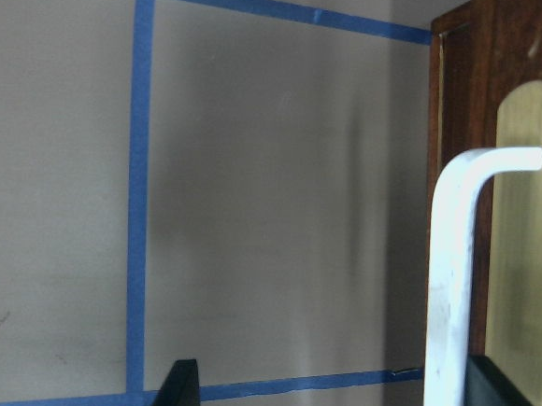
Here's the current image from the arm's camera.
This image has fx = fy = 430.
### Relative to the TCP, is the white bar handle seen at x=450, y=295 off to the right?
yes

